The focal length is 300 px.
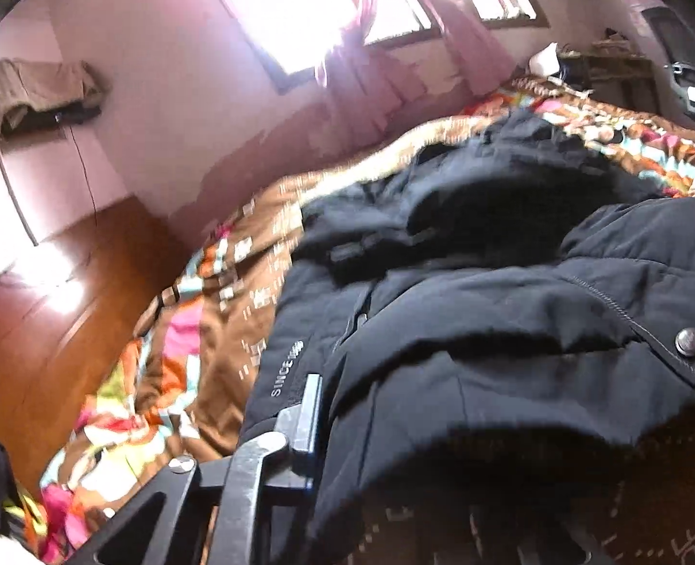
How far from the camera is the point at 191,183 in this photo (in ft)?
4.388

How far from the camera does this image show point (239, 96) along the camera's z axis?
1182 mm

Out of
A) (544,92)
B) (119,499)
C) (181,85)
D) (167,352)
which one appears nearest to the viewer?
(119,499)

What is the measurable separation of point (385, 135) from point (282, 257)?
1014 millimetres

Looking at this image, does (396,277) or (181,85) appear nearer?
(396,277)

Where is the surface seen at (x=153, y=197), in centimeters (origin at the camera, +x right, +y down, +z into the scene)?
(-102.7, -48.1, 131.9)

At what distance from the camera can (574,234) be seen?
0.231m

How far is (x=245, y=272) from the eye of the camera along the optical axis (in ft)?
2.150

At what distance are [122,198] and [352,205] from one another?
51.56 inches

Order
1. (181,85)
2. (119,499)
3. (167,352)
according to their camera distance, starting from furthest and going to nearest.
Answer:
(181,85) → (167,352) → (119,499)

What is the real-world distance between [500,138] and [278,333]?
41.4 centimetres

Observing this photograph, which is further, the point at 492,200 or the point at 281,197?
the point at 281,197

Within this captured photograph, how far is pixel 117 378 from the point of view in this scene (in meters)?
0.516

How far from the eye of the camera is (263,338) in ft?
1.182

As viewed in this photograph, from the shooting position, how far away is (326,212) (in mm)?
416

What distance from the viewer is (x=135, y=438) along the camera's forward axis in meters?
0.344

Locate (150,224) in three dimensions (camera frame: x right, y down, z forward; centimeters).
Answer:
(-96.8, -30.7, 123.6)

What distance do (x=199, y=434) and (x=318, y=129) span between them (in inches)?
54.26

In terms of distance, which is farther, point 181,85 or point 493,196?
point 181,85

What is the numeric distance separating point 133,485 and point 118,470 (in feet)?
0.150

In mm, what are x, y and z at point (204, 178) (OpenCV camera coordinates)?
(-719, -544, 1341)

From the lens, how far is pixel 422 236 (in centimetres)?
31.7

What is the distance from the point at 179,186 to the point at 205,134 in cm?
30.4
